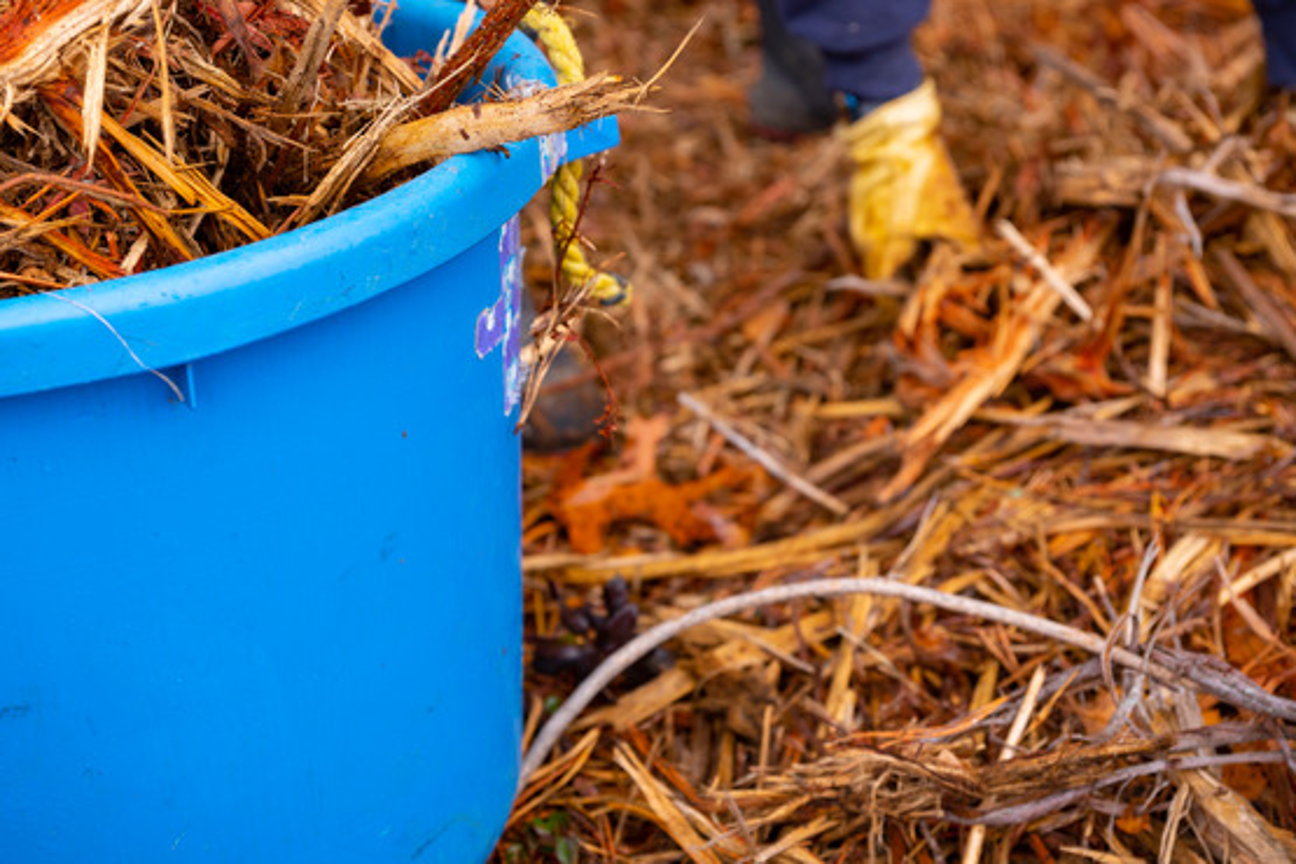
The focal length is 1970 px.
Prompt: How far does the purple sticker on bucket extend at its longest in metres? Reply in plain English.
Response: A ruler laid along the purple sticker on bucket would read about 0.11 metres.

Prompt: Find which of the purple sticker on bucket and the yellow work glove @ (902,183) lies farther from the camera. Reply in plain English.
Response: Of the purple sticker on bucket and the yellow work glove @ (902,183), the one farther from the camera is the yellow work glove.

